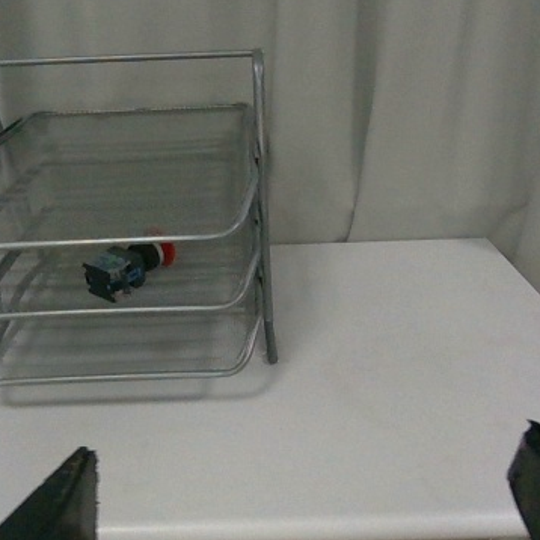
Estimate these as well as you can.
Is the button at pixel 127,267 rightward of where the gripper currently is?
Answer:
nope
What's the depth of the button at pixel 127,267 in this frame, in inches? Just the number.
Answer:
19.7
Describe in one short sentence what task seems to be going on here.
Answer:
A gripper seems to be working at a table with a tiered rack, perhaps to pick up or put away a small part.
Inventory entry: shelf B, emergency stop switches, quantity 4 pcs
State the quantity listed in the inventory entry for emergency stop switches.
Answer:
4 pcs
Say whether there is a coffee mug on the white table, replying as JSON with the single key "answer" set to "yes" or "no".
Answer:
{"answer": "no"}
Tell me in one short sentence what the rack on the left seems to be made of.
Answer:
The rack seems to be made of silver-coloured metal wire and mesh.
